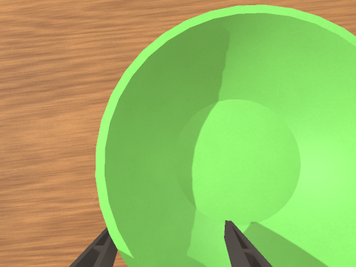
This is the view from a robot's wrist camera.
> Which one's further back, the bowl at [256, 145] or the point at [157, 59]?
The bowl at [256, 145]
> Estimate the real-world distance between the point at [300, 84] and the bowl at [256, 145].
1.2 inches
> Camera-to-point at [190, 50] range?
3.7 inches
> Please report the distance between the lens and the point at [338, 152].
4.0 inches
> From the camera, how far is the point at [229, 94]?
4.4 inches
